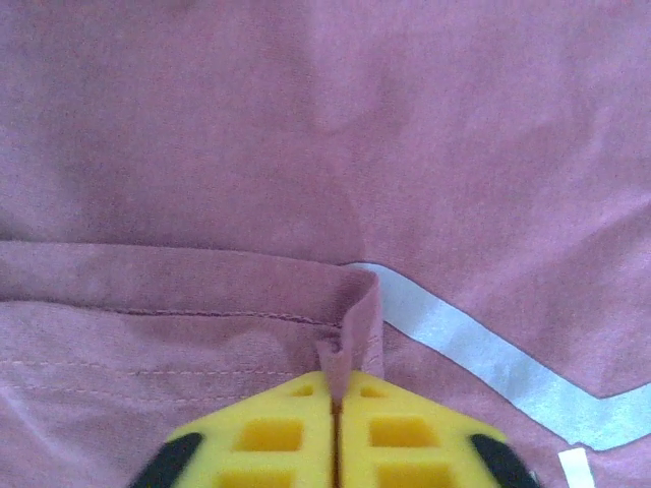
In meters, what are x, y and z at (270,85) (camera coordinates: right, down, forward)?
(-0.015, -0.040, 0.100)

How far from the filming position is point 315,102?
0.327 ft

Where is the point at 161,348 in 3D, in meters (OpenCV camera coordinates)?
(-0.045, 0.027, 0.105)

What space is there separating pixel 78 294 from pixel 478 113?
0.372 feet

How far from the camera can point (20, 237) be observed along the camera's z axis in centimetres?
10.6

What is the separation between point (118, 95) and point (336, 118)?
0.187 ft

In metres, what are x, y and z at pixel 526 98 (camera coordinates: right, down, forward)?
(0.048, -0.036, 0.096)

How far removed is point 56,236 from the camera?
0.106 meters

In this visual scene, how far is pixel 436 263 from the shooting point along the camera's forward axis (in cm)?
10.0

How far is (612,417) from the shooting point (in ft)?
0.321

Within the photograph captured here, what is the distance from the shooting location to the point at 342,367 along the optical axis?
85mm

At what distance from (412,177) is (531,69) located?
0.038 meters

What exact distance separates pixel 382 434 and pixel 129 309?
7.3cm

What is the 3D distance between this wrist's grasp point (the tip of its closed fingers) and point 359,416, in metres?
0.024

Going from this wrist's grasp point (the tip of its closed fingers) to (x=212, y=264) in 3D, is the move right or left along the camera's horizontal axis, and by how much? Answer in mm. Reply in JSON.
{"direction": "left", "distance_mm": 32}

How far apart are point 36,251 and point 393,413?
10.0 centimetres

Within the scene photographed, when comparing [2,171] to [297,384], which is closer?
[297,384]

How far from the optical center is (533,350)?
9.9cm

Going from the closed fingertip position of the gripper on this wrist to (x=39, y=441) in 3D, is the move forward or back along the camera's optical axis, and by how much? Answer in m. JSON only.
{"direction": "forward", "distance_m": 0.017}

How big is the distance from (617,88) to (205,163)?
103 mm

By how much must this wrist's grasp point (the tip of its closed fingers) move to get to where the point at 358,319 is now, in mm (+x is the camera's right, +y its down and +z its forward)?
(6, -17, 5)

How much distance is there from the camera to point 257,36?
0.100 m

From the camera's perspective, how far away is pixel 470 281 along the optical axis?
0.326 ft

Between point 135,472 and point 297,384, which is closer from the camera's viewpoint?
point 297,384
